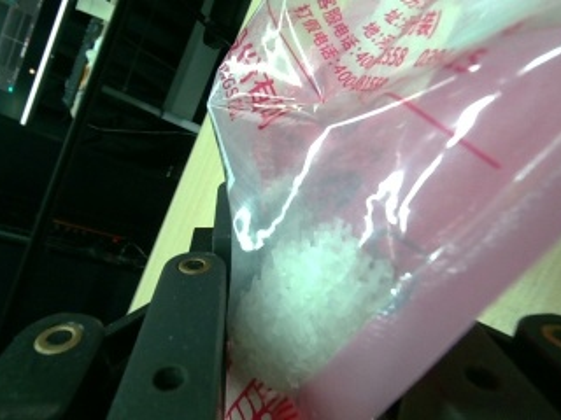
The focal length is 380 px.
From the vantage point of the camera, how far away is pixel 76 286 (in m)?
1.391

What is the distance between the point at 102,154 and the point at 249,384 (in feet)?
5.553

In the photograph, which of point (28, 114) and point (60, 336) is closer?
point (60, 336)

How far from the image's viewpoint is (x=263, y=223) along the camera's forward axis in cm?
8.5

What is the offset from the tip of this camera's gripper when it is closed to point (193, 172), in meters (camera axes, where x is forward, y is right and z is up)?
(0.404, -0.121, 0.054)

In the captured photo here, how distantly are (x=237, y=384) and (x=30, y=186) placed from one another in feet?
5.857

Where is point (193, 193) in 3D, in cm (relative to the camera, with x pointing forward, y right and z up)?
(49.5, -11.5, 2.2)

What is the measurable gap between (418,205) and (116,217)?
1.906 metres

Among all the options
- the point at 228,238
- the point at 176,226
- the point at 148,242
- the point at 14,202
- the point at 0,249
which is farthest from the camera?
the point at 148,242

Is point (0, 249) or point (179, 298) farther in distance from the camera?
point (0, 249)

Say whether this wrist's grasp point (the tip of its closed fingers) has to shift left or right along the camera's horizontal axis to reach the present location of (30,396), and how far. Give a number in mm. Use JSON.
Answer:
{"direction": "left", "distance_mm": 34}

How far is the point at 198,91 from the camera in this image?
165.6 cm

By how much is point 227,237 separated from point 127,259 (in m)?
1.868

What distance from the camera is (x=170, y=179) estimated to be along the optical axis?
1.683 metres

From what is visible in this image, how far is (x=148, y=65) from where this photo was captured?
171.5 centimetres

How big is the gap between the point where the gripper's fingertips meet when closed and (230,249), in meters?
0.024

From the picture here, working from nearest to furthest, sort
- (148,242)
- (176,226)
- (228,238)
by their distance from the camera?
(228,238), (176,226), (148,242)

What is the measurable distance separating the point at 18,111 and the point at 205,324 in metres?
1.672

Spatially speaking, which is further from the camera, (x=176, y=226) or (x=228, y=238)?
(x=176, y=226)

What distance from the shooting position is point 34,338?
0.057 m

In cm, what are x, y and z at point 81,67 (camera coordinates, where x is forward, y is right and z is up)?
(130.5, -71.4, 51.2)

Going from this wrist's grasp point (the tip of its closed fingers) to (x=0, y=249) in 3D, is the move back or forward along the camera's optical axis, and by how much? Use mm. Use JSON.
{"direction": "forward", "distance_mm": 1161}

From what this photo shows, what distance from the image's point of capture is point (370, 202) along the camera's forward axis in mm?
70

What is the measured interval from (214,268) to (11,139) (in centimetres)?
166.9

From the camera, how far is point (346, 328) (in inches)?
2.51

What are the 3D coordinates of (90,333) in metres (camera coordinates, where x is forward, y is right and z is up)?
(0.060, -0.031, -0.020)

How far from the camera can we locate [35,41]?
4.365 ft
